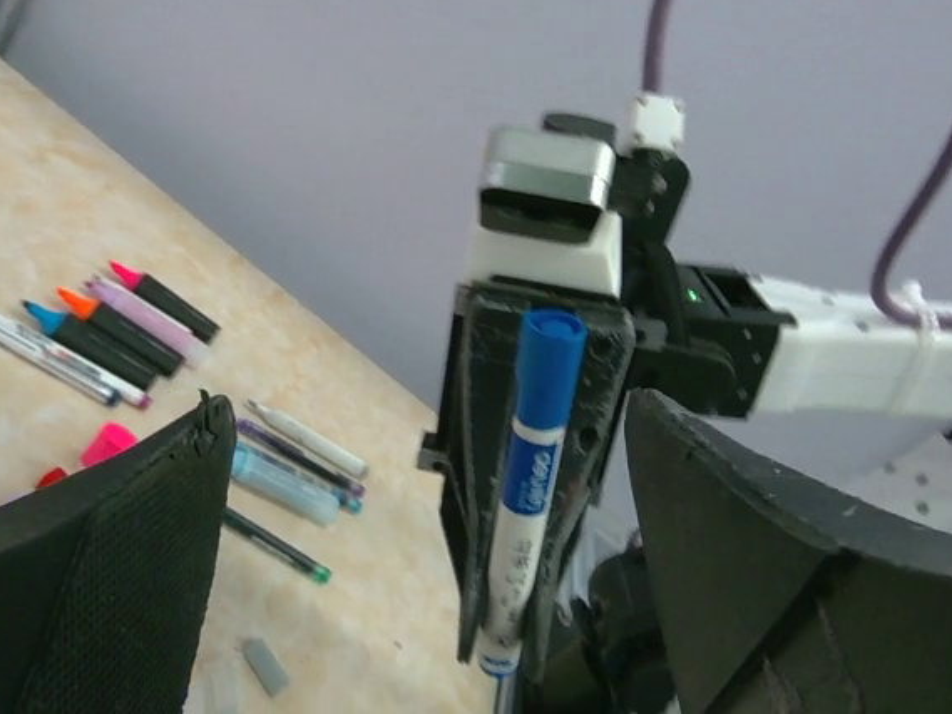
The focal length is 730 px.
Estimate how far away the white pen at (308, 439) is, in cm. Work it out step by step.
Real size: about 11.1 cm
Endpoints: (248, 403), (367, 474)
Size in the image = sqrt((367 - 248)^2 + (474 - 403)^2) = 139 px
Depth = focal length * real size / size in the image = 730 * 11.1 / 139 = 58.3 cm
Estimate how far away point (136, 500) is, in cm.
9.1
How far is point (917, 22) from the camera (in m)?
0.601
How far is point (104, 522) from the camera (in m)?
0.082
